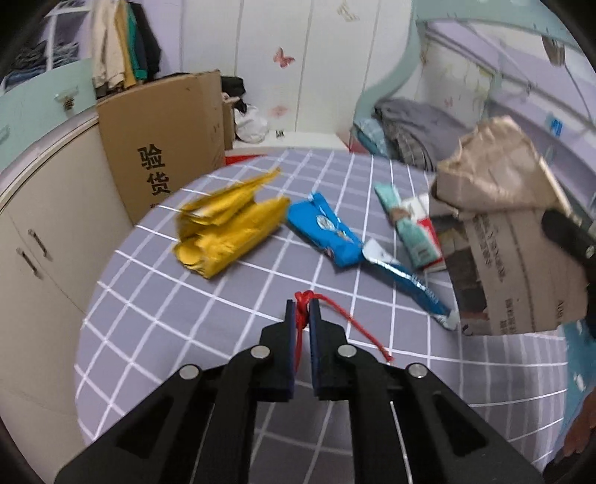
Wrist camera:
[INFO] farther-by the spot at pixel [371, 160] vs the spot at pixel [462, 213]: 23.1 centimeters
